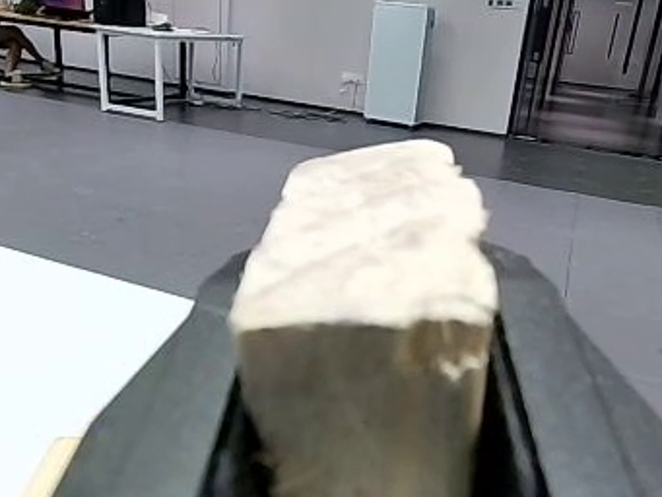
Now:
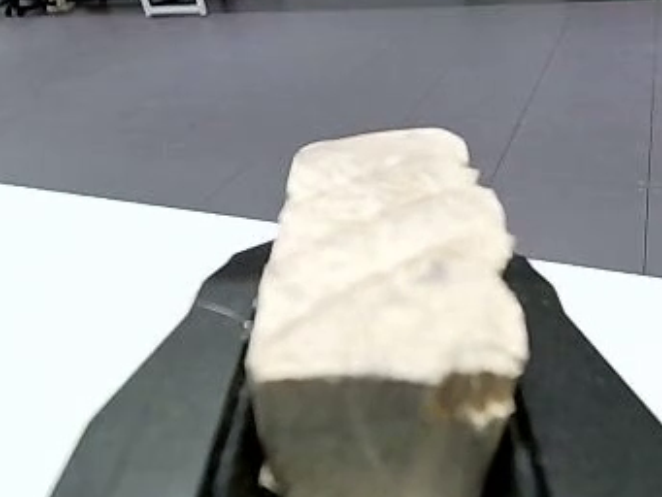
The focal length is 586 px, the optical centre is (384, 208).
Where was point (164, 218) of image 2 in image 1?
[100, 286]
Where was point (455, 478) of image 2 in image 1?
on the gripper
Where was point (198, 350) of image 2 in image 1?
on the gripper
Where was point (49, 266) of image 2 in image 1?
out of view
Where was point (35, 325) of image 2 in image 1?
out of view
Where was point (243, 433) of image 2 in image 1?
on the gripper
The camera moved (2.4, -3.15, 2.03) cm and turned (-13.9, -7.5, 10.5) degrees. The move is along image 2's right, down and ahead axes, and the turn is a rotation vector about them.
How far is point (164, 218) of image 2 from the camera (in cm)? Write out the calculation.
Same point in image 1: (100, 286)
Lens distortion: small
Without the rotation = (100, 286) rotated by (13.9, 7.5, -10.5) degrees = (197, 184)
Shift in y = 184 - 218 = -34 px
Pixels from centre = 184 - 208 = -24 px
Depth = (focal length × move down - pixels from centre × move ahead) / shift = (586 × (-3.15) - (-24) × 2.03) / (-34) = (-1845.9 - (-48.72)) / (-34) = -1797.18 / (-34) = 52.9 cm
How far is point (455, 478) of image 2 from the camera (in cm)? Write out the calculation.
Same point in image 1: it moves with the camera, so can't triangulate
Depth ≈ 6.2 cm
